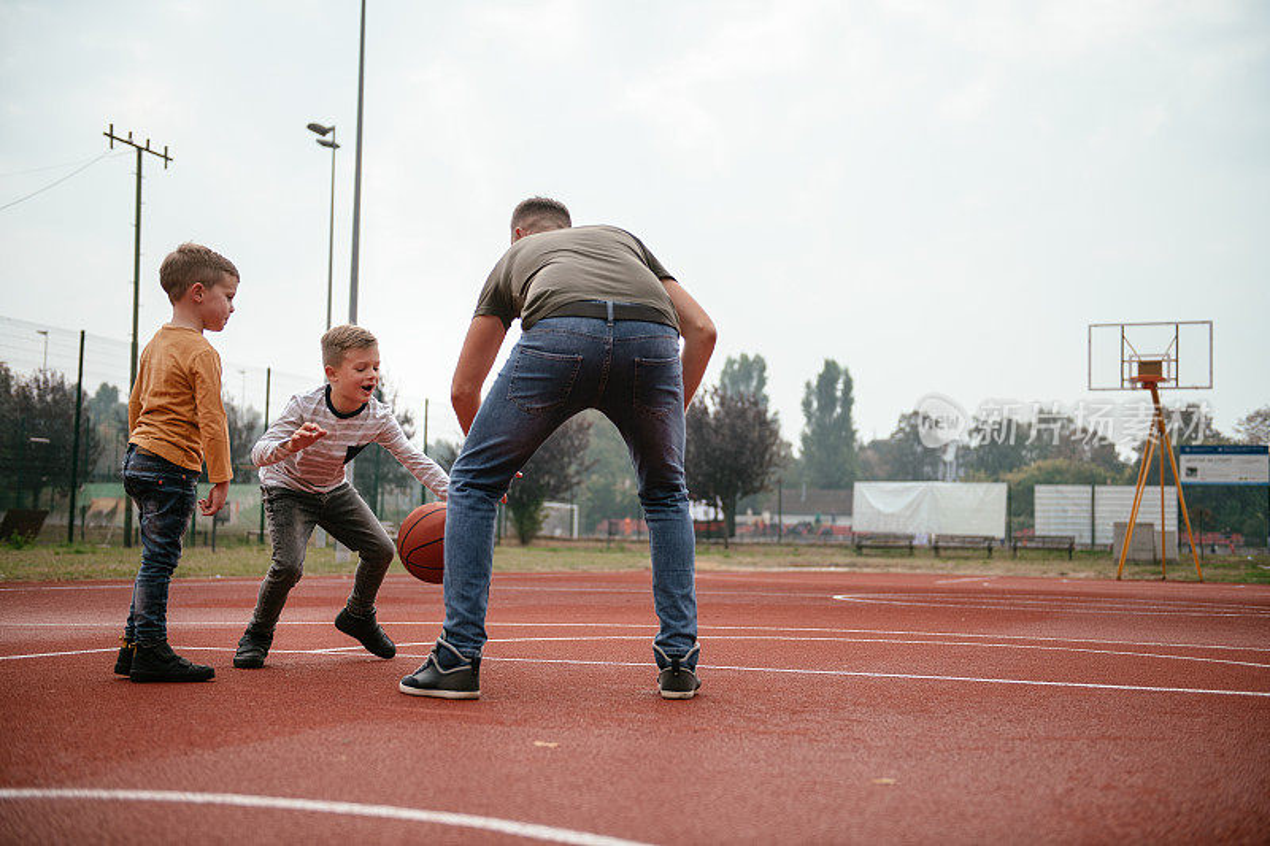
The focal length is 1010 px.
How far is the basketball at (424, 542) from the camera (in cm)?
474.2
